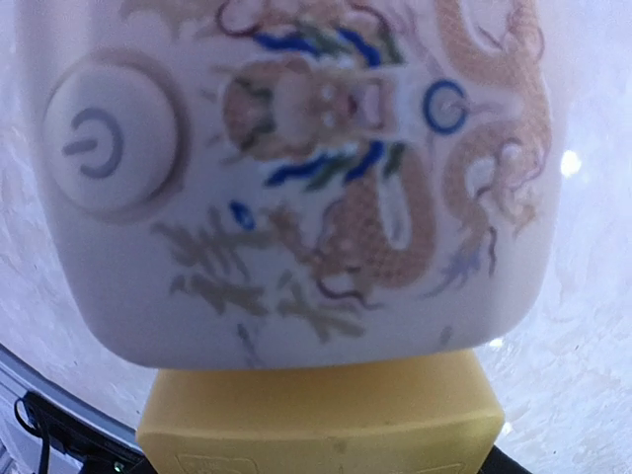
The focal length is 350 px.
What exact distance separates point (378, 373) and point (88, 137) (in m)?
0.06

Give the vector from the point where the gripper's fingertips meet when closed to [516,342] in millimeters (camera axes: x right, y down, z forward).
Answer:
(93, -1, 47)

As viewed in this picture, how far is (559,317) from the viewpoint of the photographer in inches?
5.29

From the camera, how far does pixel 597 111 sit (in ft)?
0.32

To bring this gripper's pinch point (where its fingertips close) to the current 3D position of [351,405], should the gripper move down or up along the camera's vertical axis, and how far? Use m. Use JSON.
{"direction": "up", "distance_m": 0.021}

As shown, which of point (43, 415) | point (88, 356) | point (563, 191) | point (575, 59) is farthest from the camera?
point (43, 415)

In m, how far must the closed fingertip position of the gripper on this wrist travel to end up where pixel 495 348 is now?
0.10

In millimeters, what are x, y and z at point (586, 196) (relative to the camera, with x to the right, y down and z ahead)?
(108, -17, 111)

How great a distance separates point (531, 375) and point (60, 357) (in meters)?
0.28

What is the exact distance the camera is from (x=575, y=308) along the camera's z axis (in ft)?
0.43

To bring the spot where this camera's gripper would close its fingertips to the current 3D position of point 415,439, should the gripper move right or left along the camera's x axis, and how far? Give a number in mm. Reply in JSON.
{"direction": "right", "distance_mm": 16}

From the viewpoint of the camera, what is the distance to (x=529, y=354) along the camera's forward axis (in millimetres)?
144

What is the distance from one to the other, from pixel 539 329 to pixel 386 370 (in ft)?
0.40

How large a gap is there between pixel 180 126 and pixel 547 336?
17.3 cm

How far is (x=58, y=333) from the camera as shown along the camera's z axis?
163mm

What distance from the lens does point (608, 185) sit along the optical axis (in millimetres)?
108

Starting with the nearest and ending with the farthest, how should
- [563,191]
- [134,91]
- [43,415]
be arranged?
[134,91] < [563,191] < [43,415]

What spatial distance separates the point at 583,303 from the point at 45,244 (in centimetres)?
26.4

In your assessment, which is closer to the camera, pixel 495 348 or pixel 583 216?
pixel 583 216

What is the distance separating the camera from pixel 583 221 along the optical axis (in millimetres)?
115

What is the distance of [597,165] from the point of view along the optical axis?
10.5 centimetres

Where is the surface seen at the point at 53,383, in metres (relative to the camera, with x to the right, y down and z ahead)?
(-0.191, 0.106, 0.188)

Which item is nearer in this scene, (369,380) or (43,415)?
(369,380)

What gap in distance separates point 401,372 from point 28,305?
213 millimetres

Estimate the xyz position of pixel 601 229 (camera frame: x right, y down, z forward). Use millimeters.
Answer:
(123, -3, 116)

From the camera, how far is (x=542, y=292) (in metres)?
0.13

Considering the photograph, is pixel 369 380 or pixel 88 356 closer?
pixel 369 380
